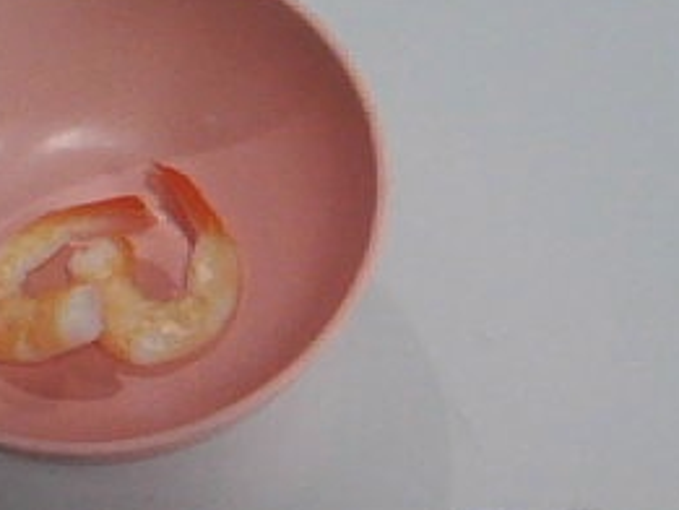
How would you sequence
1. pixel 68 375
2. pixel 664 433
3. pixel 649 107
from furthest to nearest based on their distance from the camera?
pixel 649 107
pixel 664 433
pixel 68 375

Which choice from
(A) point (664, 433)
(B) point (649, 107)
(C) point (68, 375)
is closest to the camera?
(C) point (68, 375)

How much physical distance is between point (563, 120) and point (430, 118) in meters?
0.038

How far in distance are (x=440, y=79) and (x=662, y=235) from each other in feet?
0.248

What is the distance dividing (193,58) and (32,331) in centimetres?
8.3

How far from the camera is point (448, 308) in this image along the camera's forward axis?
1.139 ft

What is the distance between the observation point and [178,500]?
317mm

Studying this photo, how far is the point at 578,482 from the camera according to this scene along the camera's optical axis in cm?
32.9

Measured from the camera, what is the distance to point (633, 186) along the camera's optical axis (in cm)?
36.9

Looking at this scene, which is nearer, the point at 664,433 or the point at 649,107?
the point at 664,433

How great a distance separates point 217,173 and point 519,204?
0.280 feet

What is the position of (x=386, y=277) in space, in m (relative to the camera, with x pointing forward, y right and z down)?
(0.350, 0.012, 0.006)

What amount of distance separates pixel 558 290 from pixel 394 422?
5.9 cm

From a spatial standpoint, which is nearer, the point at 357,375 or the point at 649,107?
the point at 357,375

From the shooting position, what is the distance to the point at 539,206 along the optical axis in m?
0.363

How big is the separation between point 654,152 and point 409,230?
0.074 meters

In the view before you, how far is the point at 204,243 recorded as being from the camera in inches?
13.09

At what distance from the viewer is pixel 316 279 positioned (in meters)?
0.306

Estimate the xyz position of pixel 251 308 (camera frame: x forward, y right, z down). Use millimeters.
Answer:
(325, -22, 14)

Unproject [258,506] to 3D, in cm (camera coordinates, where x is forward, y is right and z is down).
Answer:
(31.9, -2.0, 6.3)

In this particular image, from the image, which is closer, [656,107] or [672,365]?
[672,365]

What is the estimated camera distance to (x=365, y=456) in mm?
327

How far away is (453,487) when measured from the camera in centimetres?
32.5
